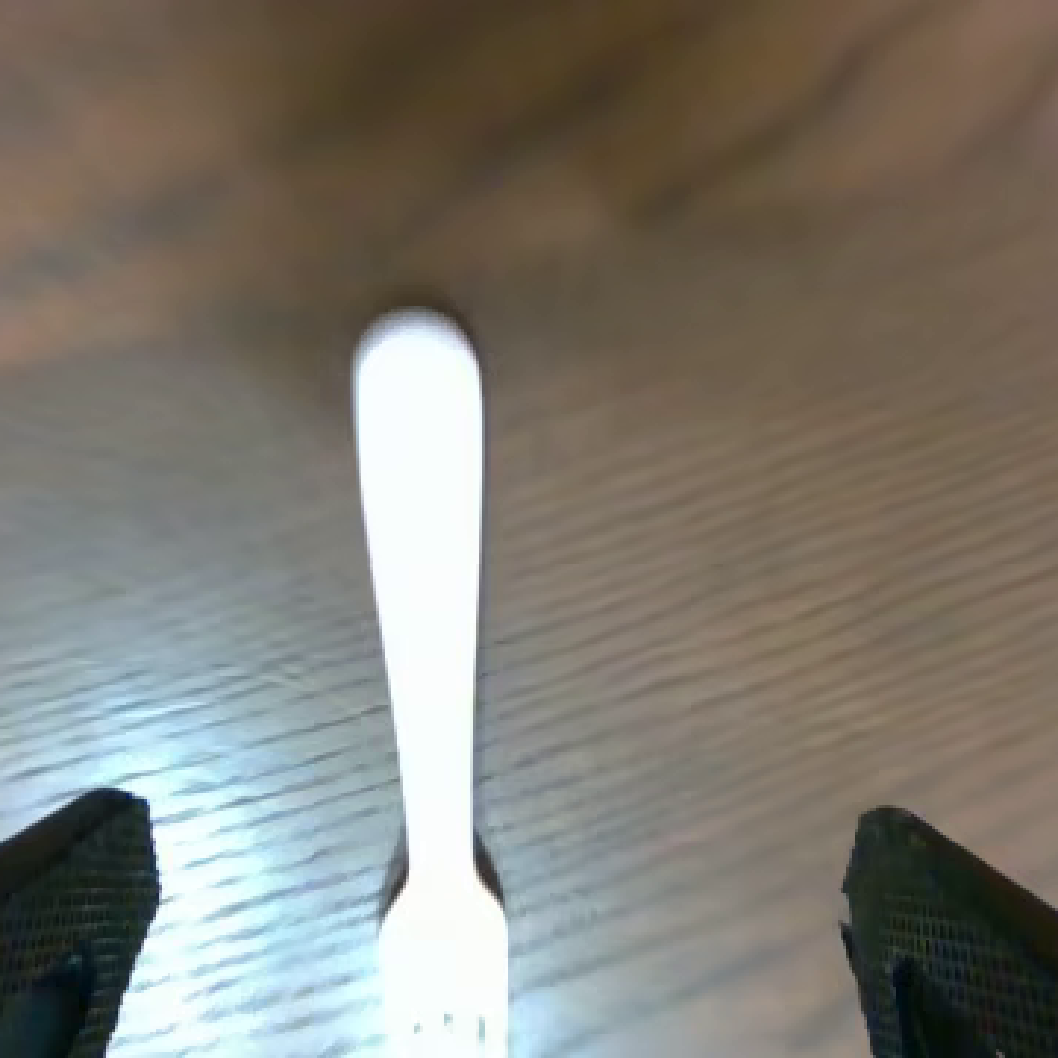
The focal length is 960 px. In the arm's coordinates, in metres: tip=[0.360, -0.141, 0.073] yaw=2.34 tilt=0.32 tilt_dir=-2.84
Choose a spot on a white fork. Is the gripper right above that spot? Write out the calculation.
White fork: at (415, 371)
Spot straight below the gripper: (429, 645)
Error right in the image ≈ -0.003 m
Error up in the image ≈ 0.050 m
Image right, in the arm's axes = (cos(yaw), sin(yaw)) = (cos(2.34), sin(2.34)) = (-0.696, 0.718)
Image up, in the arm's axes = (-sin(yaw), cos(yaw)) = (-0.718, -0.696)
Move = error right * image right + error up * image up = -0.003 * (-0.696, 0.718) + 0.050 * (-0.718, -0.696) = (-0.034, -0.037) m
Target = tip + move = (0.360, -0.141) + (-0.034, -0.037) = (0.326, -0.178) m
Distance to move = sqrt((-0.034)^2 + (-0.037)^2) = 0.050 m
Lined up (within 0.02 m)? 0.050 >= 0.02, so no
